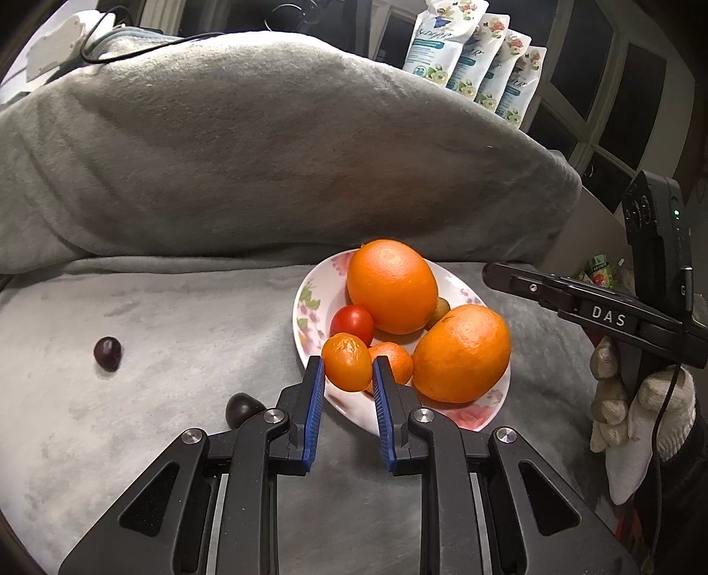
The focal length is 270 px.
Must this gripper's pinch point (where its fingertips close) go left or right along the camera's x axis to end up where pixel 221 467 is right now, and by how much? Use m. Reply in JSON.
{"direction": "left", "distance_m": 0.038}

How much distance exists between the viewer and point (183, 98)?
116mm

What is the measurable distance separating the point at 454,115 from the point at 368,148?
0.091 meters

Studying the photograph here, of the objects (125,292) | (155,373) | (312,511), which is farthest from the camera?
(125,292)

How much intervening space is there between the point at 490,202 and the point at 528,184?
0.068 metres

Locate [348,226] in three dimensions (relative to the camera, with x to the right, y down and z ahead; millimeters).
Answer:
(-1, -61, 241)

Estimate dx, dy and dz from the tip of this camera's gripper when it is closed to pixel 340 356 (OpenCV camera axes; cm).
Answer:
(-0.4, -0.7, -1.2)

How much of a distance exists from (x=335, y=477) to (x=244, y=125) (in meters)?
0.231

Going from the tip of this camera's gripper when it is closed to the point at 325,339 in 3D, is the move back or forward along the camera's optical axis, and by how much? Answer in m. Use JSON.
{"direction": "forward", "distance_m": 0.056}

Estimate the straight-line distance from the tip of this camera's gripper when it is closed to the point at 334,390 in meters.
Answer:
0.030

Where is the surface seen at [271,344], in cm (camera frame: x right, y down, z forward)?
(-5.6, 3.7, 18.9)

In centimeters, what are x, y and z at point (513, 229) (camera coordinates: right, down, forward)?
(23.5, -9.2, 32.9)

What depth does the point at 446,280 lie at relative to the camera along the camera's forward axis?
256mm

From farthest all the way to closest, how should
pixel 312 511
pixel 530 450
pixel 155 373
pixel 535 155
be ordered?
pixel 535 155 → pixel 155 373 → pixel 312 511 → pixel 530 450

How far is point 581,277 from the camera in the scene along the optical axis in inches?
22.12

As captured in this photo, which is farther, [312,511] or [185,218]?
[185,218]

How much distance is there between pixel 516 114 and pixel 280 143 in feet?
1.586

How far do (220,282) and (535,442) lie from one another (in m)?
0.312

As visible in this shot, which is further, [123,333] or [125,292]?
[125,292]

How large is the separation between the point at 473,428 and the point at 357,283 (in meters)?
0.130

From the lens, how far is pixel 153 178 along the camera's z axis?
0.485 ft

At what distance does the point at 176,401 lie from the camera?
0.457 feet

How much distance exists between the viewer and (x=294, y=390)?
96mm

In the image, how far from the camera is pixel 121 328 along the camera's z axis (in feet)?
0.510

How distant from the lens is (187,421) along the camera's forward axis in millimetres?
134

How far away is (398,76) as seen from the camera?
0.161 m

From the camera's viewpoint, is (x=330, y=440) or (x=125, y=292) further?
(x=125, y=292)
